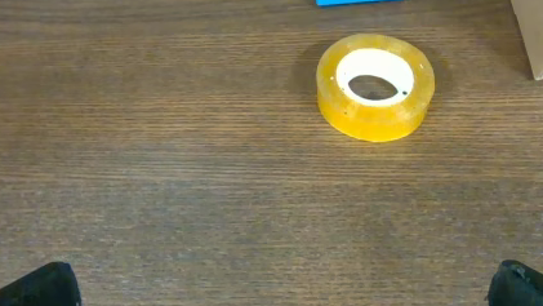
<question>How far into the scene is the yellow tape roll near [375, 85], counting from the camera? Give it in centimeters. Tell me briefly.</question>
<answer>The distance from the camera to the yellow tape roll near [375, 85] is 21.9 cm.</answer>
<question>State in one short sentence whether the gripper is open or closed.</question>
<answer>The gripper is open.</answer>
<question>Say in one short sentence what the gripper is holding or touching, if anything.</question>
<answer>The gripper isn't holding or touching anything.</answer>
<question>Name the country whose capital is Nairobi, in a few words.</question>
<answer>Kenya</answer>
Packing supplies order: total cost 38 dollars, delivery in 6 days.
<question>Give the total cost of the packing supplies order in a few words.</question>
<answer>38 dollars</answer>
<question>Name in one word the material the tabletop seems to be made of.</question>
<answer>Wood</answer>
